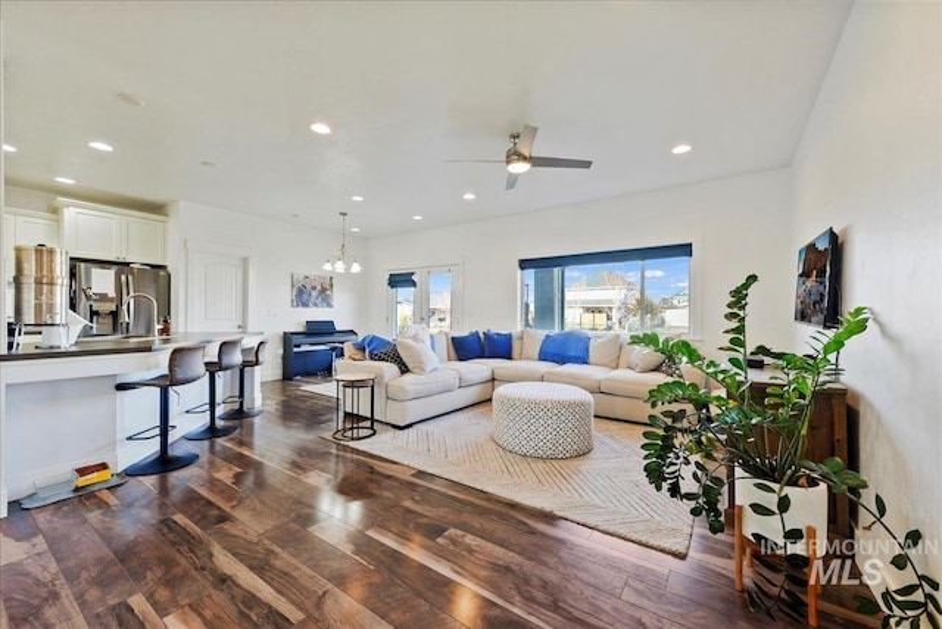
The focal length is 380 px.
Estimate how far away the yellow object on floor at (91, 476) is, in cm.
257.1
